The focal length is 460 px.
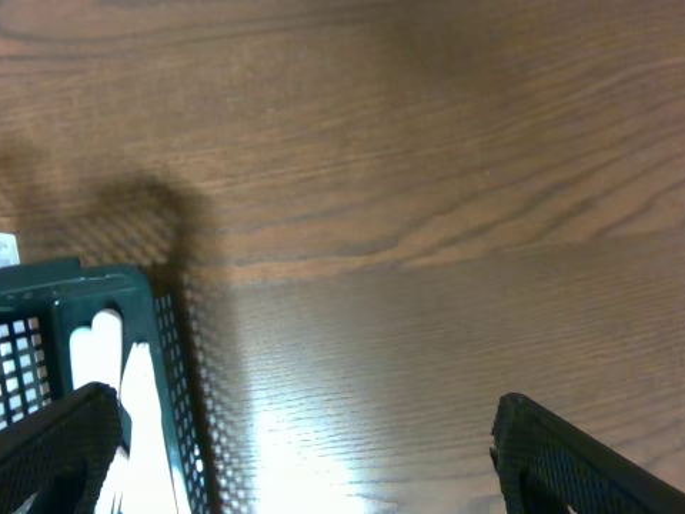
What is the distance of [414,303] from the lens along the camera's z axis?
0.36m

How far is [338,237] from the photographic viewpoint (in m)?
0.35

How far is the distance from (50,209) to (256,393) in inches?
8.61

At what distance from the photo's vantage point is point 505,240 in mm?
359

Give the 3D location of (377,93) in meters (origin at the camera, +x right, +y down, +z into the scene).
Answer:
(0.026, -0.124, 0.354)

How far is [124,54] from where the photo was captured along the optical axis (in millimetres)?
348

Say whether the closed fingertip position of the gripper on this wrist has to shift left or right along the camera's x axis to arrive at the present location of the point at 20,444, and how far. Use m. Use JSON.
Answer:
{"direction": "left", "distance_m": 0.040}

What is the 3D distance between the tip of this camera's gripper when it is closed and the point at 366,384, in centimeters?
27.2

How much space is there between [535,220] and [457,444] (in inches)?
7.06

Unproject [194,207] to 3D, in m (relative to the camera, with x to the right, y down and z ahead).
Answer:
(-0.115, -0.038, 0.351)

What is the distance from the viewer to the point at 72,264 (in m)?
0.26

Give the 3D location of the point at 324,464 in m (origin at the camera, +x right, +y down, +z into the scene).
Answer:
(-0.014, 0.160, 0.357)

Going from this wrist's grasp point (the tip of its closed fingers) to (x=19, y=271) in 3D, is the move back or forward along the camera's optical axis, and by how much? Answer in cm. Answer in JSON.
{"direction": "forward", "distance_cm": 16.5}

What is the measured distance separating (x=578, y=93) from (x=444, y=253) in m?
0.15

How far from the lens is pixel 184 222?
1.153 ft

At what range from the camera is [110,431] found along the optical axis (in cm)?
9.2

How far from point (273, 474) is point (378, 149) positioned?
0.26 meters

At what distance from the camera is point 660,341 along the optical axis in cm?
36.3

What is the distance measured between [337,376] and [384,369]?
0.04 m

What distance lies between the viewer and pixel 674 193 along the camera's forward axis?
14.23 inches

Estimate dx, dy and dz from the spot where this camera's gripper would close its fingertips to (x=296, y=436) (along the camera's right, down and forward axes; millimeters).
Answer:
(-28, 104, 262)

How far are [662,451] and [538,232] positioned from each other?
0.615 feet

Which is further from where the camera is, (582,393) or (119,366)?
(582,393)

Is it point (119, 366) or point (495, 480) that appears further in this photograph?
point (495, 480)
